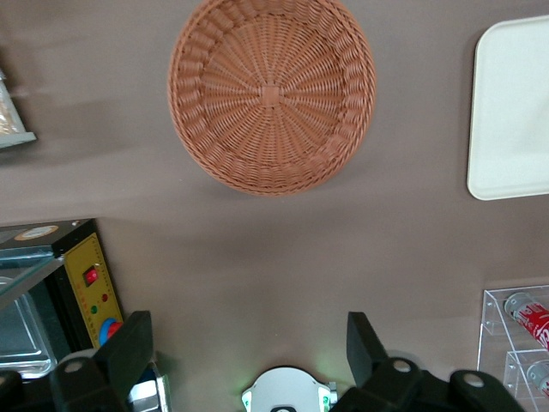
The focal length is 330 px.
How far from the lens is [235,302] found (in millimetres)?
643

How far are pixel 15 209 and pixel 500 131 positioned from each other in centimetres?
83.8

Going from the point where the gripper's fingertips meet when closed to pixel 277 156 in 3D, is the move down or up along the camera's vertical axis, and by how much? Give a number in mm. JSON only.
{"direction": "up", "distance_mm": 139}

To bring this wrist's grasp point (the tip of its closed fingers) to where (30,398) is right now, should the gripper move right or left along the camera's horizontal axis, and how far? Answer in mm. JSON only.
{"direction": "left", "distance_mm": 61}

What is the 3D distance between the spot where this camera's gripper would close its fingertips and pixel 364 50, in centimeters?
40.6

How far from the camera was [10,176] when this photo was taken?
0.57 m

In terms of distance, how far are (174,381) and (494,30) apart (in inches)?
33.72

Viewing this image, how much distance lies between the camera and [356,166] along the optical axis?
0.55 m

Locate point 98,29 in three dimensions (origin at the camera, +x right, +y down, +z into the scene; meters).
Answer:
(-0.268, -0.272, 0.496)

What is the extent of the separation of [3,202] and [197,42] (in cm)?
45.4

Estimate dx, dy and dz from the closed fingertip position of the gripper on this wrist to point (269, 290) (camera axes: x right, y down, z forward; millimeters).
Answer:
(-1, 99, 468)

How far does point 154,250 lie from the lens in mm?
612

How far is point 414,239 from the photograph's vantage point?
1.933ft

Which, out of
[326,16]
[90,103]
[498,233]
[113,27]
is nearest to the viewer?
[326,16]

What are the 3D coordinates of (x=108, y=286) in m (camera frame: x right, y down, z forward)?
(-0.309, 0.139, 0.608)

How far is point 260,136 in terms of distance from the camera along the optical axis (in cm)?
53.0

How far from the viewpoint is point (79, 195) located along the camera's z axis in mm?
582

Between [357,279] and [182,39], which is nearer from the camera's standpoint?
[182,39]

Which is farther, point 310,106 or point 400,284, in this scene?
point 400,284

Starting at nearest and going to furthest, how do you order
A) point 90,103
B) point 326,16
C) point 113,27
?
point 326,16, point 113,27, point 90,103

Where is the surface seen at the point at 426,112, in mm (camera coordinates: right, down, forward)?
(235, -154, 519)

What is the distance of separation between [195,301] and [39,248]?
276 mm

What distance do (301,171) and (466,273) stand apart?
0.36 m

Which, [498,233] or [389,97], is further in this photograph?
[498,233]

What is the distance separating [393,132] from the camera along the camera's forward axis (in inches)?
20.91

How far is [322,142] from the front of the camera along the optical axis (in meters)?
0.53

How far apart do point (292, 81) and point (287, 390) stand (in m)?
0.55
